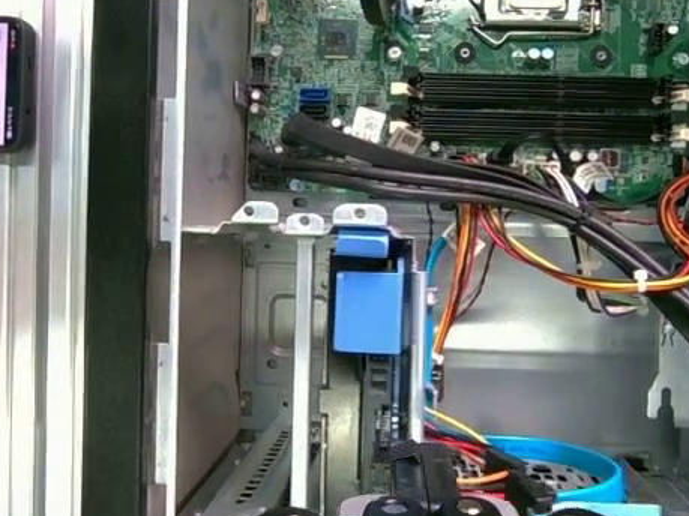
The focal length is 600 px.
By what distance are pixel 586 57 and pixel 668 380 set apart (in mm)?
175

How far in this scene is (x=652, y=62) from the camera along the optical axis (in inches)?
12.20

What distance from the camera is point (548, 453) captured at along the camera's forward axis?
225mm

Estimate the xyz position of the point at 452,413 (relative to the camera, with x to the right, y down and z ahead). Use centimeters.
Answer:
(6.3, 9.0, 34.6)

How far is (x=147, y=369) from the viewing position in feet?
0.612

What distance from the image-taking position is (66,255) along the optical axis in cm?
37.3

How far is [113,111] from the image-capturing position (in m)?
0.181

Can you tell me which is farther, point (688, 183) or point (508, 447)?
point (688, 183)

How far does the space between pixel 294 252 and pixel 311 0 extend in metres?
0.143

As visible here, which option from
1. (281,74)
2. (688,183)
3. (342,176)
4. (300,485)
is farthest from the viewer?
(281,74)

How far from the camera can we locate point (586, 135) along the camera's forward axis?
0.310 m

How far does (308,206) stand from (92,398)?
18.2 centimetres

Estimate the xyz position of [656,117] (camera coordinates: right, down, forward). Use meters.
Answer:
(0.167, -0.075, 0.304)

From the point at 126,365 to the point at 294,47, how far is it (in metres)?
0.213

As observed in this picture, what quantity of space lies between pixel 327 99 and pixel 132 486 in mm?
216

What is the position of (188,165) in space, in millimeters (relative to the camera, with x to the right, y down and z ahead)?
(-67, -40, 260)

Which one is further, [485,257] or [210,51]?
[485,257]

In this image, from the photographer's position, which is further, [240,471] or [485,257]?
[485,257]

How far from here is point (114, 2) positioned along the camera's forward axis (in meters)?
0.179

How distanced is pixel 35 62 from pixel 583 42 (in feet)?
1.061

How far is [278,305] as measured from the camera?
0.353 metres

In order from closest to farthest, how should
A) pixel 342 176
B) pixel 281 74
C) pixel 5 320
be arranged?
pixel 342 176 → pixel 281 74 → pixel 5 320

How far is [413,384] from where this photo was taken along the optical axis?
20.2 cm
